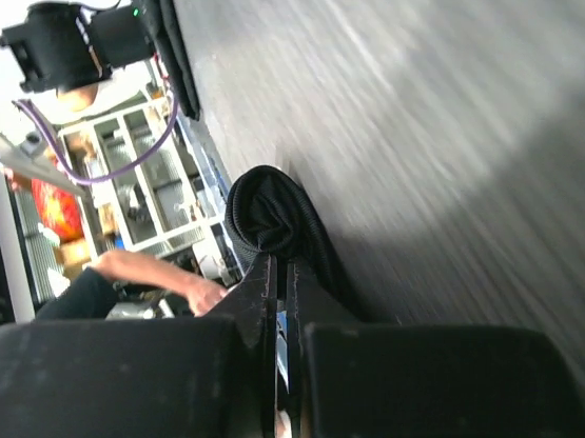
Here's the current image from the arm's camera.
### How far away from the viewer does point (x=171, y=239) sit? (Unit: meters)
3.499 m.

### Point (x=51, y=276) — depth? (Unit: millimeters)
3266 mm.

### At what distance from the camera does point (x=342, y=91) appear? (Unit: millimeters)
82 mm.

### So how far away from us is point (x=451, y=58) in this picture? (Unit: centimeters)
4.9 cm.

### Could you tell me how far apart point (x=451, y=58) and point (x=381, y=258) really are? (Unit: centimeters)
5.6 cm.

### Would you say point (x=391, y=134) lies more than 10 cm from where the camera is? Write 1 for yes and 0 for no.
0

